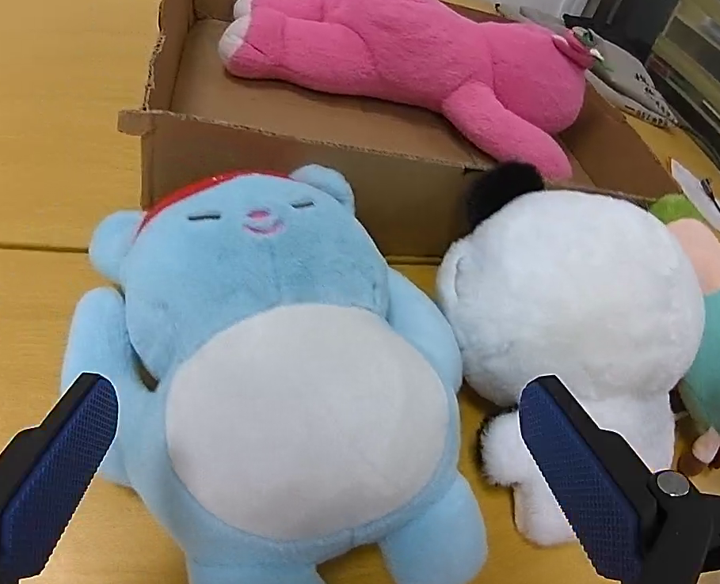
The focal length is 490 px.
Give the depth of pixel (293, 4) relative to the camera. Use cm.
41 cm

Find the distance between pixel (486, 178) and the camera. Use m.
0.26 m

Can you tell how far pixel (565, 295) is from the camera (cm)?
20 cm

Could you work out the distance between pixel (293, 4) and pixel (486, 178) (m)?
0.29 m

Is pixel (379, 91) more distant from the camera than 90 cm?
no

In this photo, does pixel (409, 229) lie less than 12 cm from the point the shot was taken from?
no

